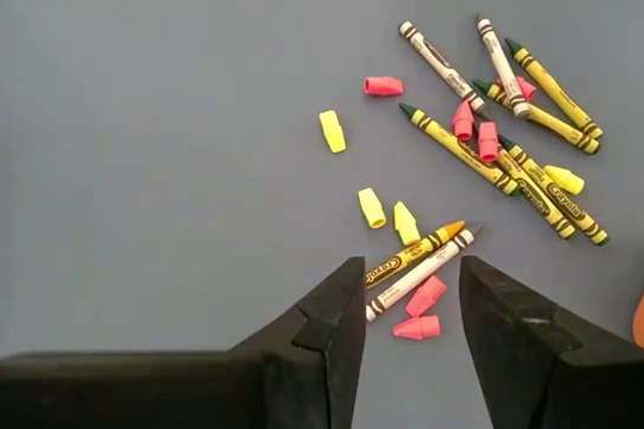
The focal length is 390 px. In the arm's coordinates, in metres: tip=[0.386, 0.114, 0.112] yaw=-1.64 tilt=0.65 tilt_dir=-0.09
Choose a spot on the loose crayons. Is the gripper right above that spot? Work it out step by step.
Loose crayons: pixel (522, 162)
Spot straight below the gripper: (396, 306)
Gap right in the picture ≈ 0.079 m
Gap up in the picture ≈ 0.087 m
Picture right, in the arm's axes = (cos(yaw), sin(yaw)) = (cos(-1.64), sin(-1.64)) = (-0.069, -0.998)
Picture up, in the arm's axes = (-sin(yaw), cos(yaw)) = (0.998, -0.069)
Move = gap right × picture right + gap up × picture up = 0.079 × (-0.069, -0.998) + 0.087 × (0.998, -0.069) = (0.081, -0.085) m
New position = tip + move = (0.386, 0.114) + (0.081, -0.085) = (0.467, 0.029) m
Length of the move = √(0.081² + (-0.085)²) = 0.117 m
Lined up (within 0.02 m)? 0.117 ≥ 0.02, so no
